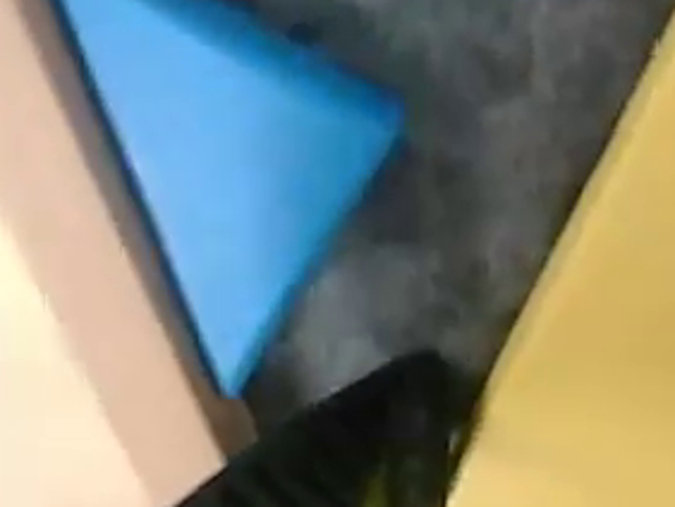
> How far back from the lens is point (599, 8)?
10.2 cm
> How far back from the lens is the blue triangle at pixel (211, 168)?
10.9 cm
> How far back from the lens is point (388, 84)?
11.0 cm
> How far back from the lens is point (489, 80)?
10.8 cm
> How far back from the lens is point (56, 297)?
11.3 cm
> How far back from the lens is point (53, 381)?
12.6 cm
